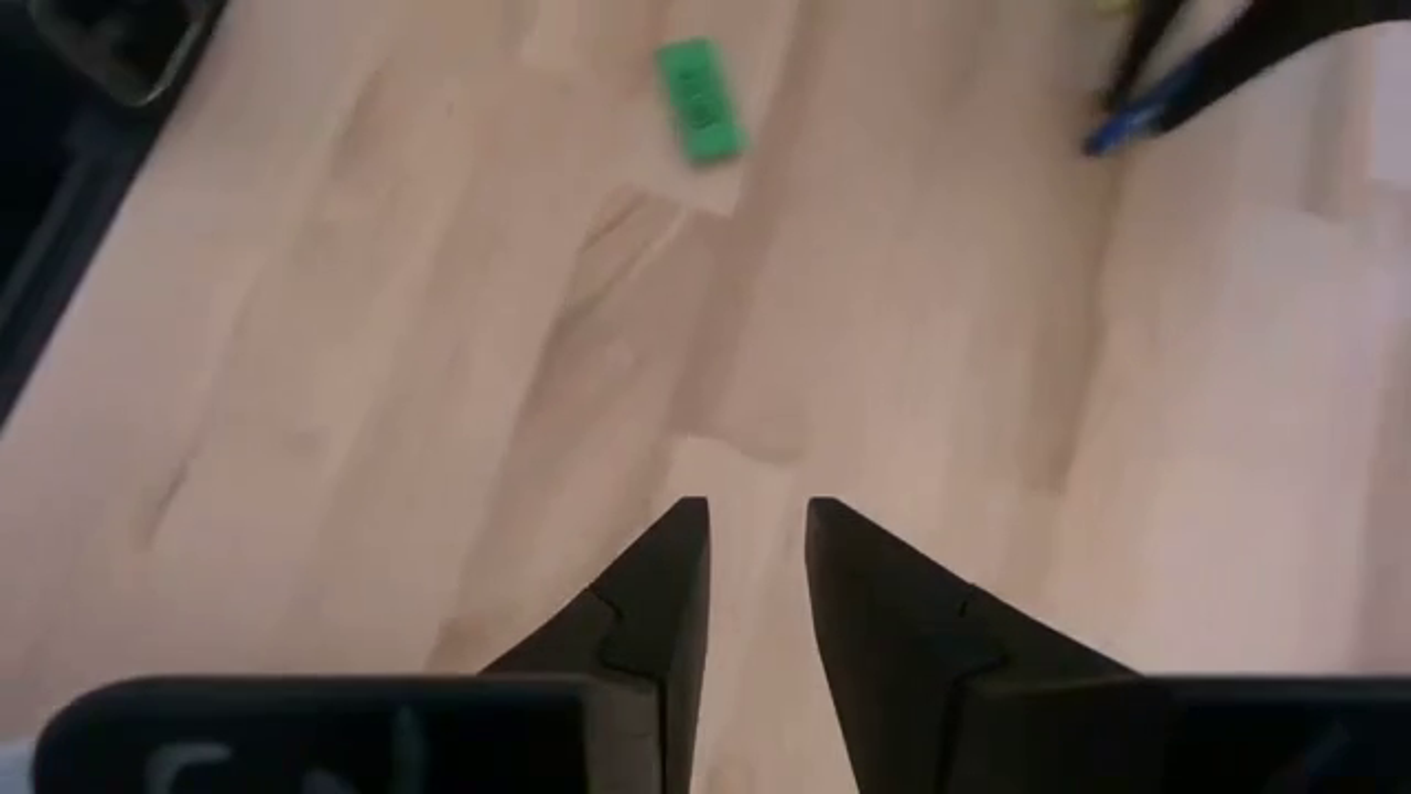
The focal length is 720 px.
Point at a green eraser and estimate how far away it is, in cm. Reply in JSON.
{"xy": [688, 58], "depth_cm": 26.2}
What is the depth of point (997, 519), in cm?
24.2
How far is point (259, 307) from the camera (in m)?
0.235
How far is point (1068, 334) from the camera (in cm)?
25.7
